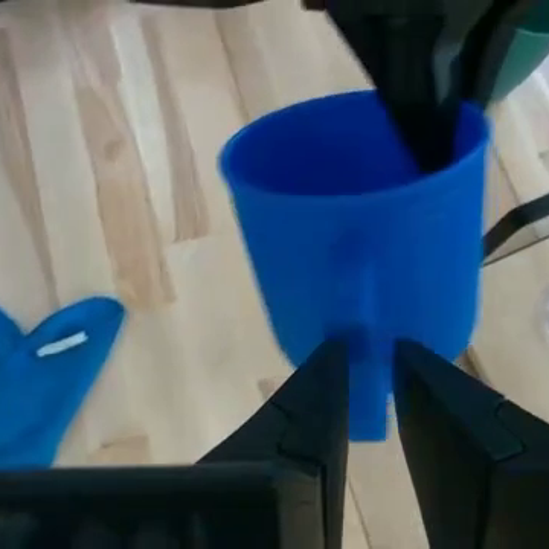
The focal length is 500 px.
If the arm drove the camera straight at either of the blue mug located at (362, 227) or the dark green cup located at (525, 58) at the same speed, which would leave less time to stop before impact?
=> the blue mug
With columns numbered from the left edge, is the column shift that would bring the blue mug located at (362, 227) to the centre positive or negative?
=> negative
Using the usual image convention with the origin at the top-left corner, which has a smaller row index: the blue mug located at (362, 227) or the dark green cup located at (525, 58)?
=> the dark green cup
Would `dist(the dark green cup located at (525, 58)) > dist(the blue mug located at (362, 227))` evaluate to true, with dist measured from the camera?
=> yes
